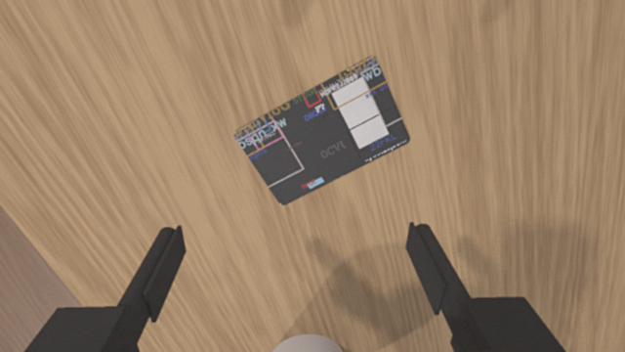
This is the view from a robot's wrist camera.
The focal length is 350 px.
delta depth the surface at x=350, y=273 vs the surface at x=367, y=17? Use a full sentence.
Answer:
The depth offset of the surface at x=350, y=273 relative to the surface at x=367, y=17 is 6.9 cm.
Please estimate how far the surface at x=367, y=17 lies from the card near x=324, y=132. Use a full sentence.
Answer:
distance from the surface at x=367, y=17 to the card near x=324, y=132 is roughly 6.2 cm
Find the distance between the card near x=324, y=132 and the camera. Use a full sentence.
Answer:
Measured from the camera, the card near x=324, y=132 is 19.3 cm away.
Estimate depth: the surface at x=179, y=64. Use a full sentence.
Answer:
From the viewpoint of this photo, the surface at x=179, y=64 is 17.3 cm away.
